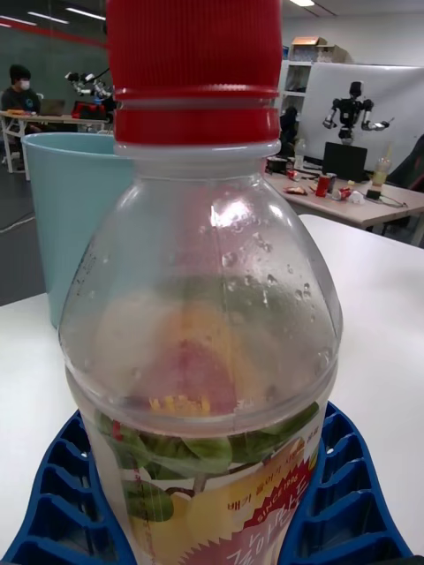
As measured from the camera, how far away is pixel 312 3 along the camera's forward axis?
5.913 m

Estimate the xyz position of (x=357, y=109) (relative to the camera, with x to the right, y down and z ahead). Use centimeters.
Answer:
(201.0, -238.8, 470.0)

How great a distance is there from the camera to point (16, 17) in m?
5.507

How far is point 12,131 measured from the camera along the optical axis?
4.276m

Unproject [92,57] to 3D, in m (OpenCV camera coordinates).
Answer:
(-2.241, -4.307, 6.520)

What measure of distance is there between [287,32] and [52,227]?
8.383 metres

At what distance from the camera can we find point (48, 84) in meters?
6.092

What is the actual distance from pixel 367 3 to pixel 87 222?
24.284ft

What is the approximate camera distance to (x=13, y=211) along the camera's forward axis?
332.6cm

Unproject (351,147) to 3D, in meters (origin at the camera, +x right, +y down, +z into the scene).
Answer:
(0.889, -0.863, 2.175)

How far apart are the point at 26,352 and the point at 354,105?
540.6cm

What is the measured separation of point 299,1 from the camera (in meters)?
5.878

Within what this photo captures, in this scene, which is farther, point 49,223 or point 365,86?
point 365,86

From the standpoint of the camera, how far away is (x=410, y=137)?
508.4cm

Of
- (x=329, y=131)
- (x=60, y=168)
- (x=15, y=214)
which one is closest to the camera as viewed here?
(x=60, y=168)

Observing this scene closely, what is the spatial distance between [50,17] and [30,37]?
0.537 m

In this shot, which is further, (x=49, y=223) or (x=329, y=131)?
(x=329, y=131)

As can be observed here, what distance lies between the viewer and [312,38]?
6.298 metres

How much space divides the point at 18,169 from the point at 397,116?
5519mm

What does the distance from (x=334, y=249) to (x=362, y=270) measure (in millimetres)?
112

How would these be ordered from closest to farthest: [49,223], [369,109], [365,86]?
1. [49,223]
2. [369,109]
3. [365,86]

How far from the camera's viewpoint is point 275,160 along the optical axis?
2.233 metres

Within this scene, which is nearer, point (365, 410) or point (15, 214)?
point (365, 410)
